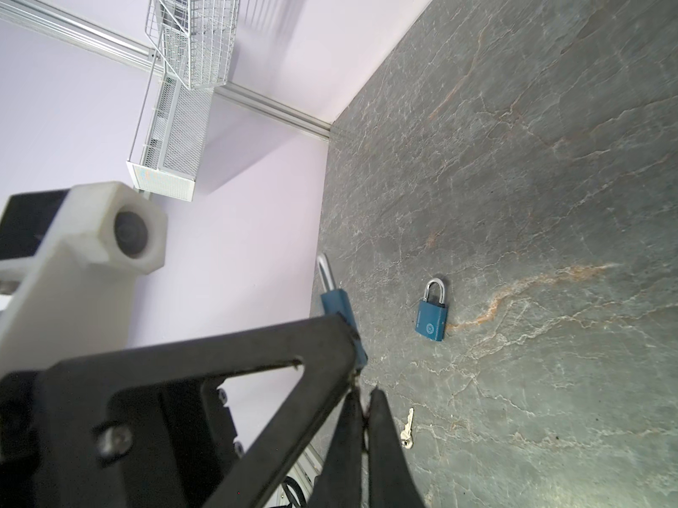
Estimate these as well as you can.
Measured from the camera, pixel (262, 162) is 75.7 centimeters away.
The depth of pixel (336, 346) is 8.6 centimeters.
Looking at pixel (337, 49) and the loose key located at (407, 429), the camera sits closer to the loose key located at (407, 429).
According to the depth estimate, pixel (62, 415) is 7.8 centimeters from the camera.
